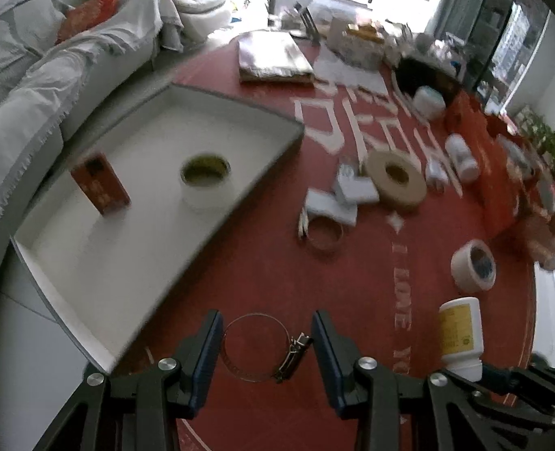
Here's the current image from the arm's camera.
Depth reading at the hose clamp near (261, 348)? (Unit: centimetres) 16.6 cm
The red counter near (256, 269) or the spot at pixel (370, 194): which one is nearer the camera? The red counter near (256, 269)
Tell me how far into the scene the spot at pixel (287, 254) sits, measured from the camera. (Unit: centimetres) 20.9 cm
